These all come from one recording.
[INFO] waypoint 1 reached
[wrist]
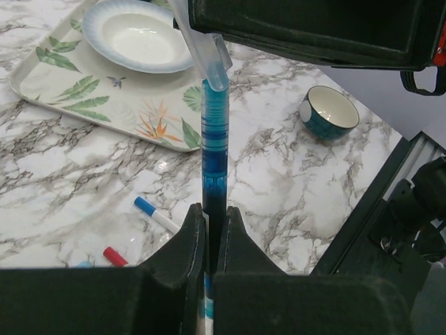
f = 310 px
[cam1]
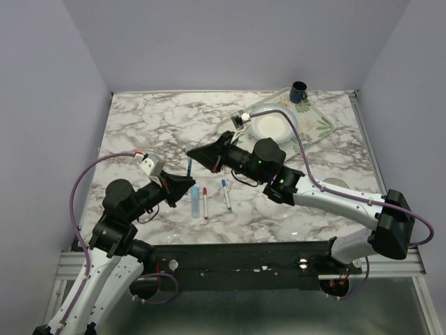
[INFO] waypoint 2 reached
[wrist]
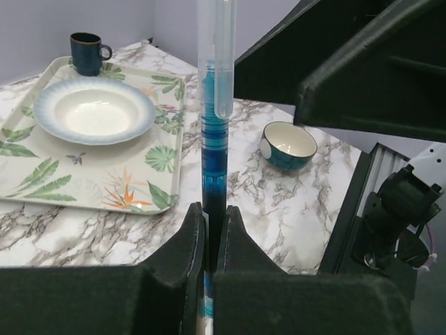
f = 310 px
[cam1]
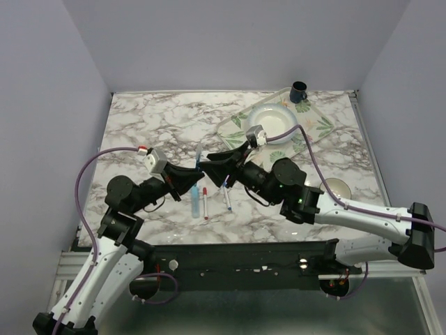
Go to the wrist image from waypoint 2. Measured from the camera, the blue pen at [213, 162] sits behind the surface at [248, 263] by 3 cm.
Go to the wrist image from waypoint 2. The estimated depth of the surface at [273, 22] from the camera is 77 cm.
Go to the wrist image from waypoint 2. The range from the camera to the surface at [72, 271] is 3 cm.
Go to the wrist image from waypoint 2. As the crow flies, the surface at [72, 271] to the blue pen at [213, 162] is 8 cm.
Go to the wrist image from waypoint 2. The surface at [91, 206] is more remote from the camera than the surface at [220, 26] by 38 cm.
